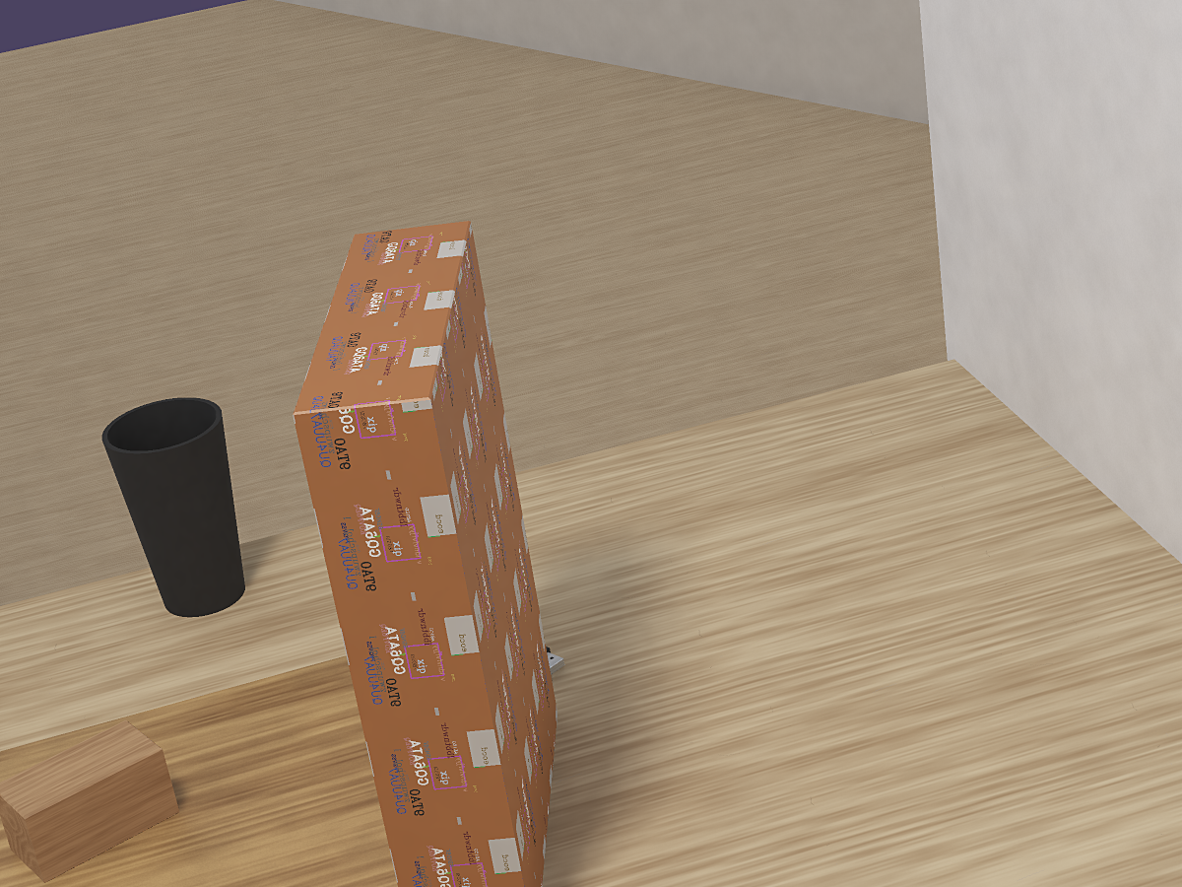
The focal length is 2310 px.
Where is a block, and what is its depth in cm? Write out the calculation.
Position in the image: (86, 800)
Edges: (62, 751), (111, 848)
Size in pixels = sqrt((111 - 62)**2 + (848 - 751)**2) = 109 px
Real size ~ 5.3 cm
Depth = focal length * real size / size in pixels = 2310 * 5.3 / 109 = 112.3 cm
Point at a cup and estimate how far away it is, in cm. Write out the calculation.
Position in the image: (180, 501)
Edges: (153, 402), (229, 606)
Size in pixels = sqrt((229 - 153)**2 + (606 - 402)**2) = 218 px
Real size ~ 12.4 cm
Depth = focal length * real size / size in pixels = 2310 * 12.4 / 218 = 131.4 cm
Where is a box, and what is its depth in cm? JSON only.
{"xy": [431, 561], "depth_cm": 91.8}
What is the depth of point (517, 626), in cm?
105.7
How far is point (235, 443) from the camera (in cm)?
330.8
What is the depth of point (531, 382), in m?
3.348
